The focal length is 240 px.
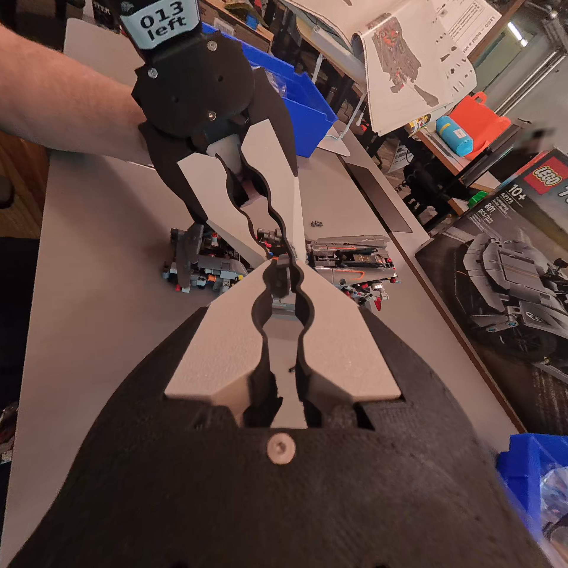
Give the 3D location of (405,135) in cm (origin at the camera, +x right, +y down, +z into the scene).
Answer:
(95.7, -117.0, 187.2)

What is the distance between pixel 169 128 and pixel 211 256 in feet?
0.42

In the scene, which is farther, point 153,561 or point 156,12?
point 156,12

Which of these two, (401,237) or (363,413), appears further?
(401,237)

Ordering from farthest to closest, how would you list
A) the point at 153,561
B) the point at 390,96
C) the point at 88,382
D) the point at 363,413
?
the point at 390,96
the point at 88,382
the point at 363,413
the point at 153,561

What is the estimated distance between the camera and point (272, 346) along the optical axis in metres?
0.28

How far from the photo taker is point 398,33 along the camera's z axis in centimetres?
51.8

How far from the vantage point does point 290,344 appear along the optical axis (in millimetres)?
293

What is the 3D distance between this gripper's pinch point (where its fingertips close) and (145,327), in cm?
17.1

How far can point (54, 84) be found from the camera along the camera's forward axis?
23.2 centimetres

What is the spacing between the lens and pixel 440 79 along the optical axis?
557 mm

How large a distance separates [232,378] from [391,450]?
1.64 inches

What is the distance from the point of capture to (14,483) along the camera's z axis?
0.15m

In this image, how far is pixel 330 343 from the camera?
0.08m

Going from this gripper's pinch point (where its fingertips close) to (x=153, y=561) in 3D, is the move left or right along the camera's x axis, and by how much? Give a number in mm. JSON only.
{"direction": "left", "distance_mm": 21}

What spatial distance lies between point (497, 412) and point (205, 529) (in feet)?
1.72

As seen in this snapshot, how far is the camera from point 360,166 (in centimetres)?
70.1

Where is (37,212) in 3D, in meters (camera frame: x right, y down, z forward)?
(-0.718, -0.208, 0.693)

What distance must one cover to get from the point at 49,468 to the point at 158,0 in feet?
0.94

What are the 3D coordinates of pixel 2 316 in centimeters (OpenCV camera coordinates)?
(-35.4, 4.1, 30.0)

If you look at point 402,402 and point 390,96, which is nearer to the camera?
point 402,402

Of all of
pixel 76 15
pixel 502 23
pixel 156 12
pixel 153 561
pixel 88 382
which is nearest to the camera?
pixel 153 561

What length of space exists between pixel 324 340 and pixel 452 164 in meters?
1.92

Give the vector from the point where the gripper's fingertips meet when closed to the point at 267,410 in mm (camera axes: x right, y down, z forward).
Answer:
(-17, 144, 90)

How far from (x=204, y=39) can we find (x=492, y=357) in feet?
1.90

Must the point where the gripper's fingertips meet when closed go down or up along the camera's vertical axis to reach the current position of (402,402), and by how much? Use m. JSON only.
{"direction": "down", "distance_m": 0.046}

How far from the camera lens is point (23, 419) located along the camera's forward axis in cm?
17.1
